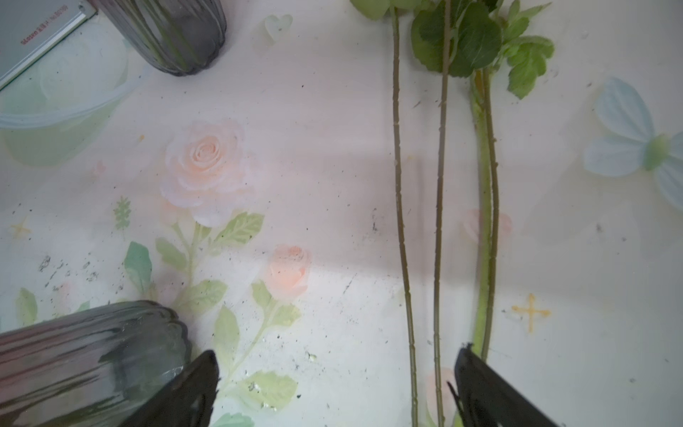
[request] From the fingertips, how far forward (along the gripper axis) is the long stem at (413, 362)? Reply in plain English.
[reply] Ignoring sideways offset, the long stem at (413, 362) is ahead of the fingertips along the tool axis by 0.06 metres.
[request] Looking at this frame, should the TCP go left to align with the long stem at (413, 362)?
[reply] no
